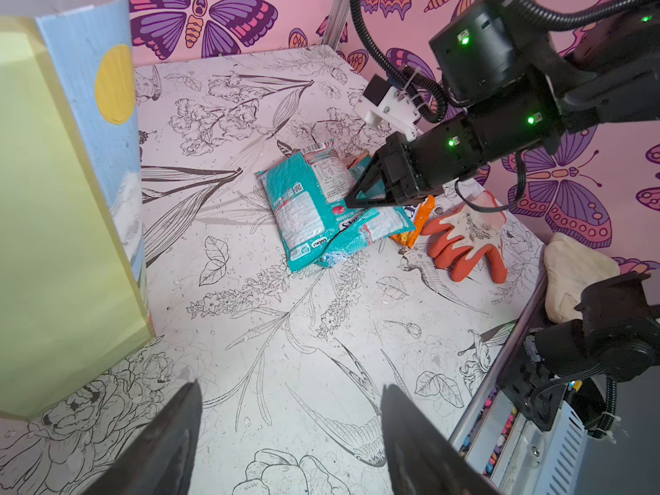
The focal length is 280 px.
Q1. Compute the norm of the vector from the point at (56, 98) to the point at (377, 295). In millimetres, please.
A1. 375

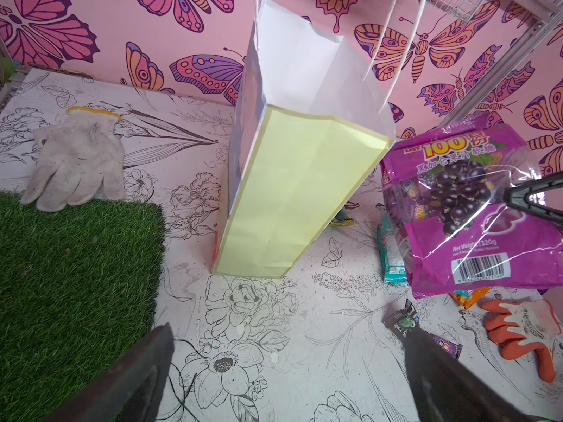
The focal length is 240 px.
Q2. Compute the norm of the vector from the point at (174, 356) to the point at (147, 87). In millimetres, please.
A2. 542

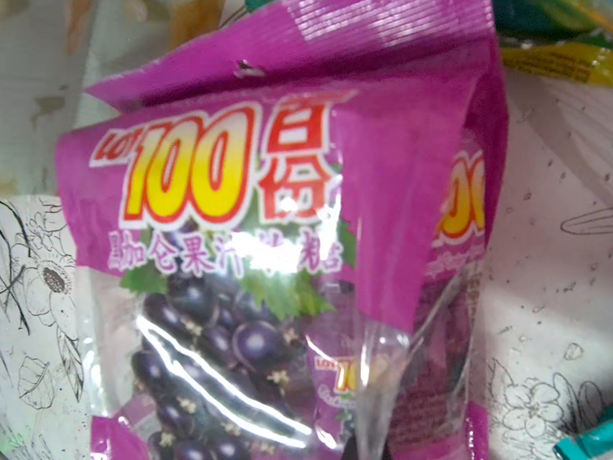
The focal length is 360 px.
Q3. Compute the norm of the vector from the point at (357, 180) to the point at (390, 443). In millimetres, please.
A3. 57

